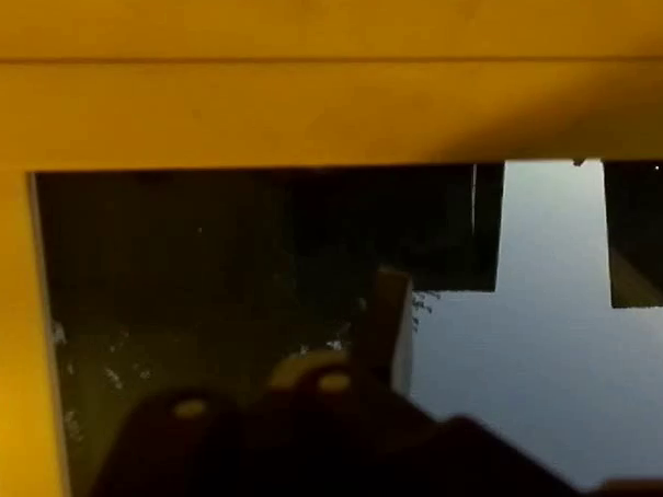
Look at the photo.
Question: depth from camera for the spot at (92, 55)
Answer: 15.2 cm.

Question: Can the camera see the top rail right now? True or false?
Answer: True.

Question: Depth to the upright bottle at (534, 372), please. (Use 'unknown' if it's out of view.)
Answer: unknown

